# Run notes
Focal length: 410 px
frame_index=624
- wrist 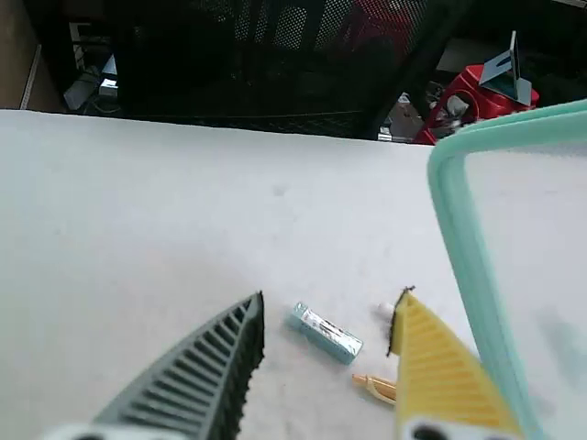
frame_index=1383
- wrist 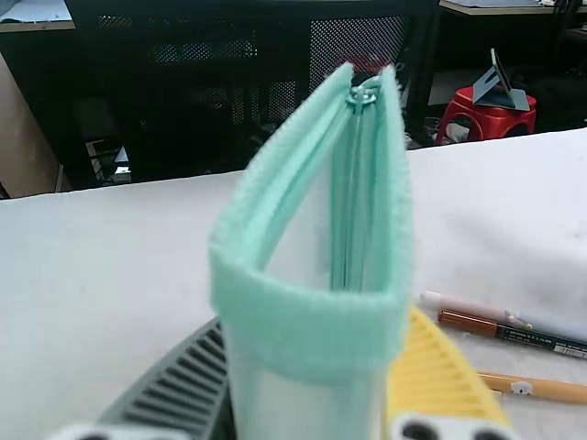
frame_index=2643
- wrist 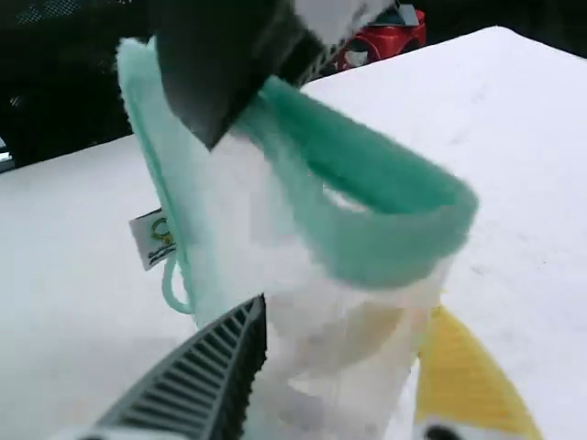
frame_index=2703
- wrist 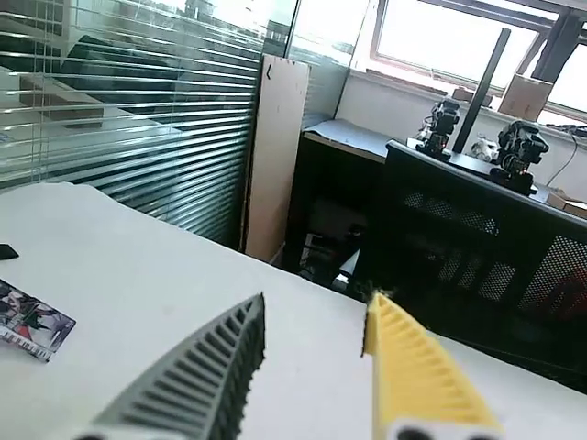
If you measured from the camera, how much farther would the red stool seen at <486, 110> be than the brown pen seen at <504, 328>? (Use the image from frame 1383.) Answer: approx. 56.9 inches
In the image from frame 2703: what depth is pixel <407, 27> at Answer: approx. 81.7 inches
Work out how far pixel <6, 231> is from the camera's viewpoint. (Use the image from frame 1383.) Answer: approx. 15.5 inches
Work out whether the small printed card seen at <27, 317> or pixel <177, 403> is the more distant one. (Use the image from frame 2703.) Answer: the small printed card seen at <27, 317>
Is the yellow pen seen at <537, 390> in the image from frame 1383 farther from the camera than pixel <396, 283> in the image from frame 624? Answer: no
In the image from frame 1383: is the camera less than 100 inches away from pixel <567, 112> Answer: yes
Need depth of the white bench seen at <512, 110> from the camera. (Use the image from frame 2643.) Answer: approx. 18.9 inches
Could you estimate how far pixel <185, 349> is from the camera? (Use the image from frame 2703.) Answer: approx. 4.0 inches
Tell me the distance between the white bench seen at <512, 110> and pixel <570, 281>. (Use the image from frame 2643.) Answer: approx. 9.9 inches
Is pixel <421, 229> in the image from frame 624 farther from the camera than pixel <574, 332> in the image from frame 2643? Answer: yes
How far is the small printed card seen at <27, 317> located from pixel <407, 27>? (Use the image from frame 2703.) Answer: approx. 85.5 inches
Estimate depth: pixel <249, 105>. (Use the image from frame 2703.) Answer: approx. 41.5 inches
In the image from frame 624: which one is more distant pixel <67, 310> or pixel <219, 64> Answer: pixel <219, 64>
